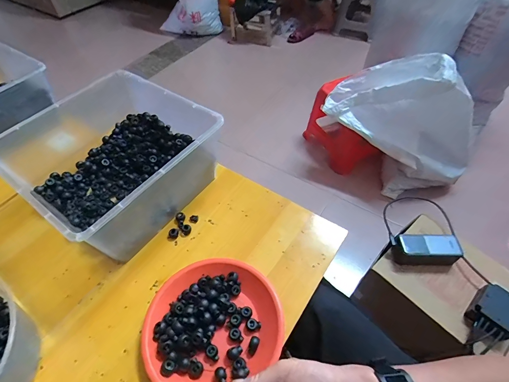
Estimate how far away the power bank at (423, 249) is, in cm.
69.7
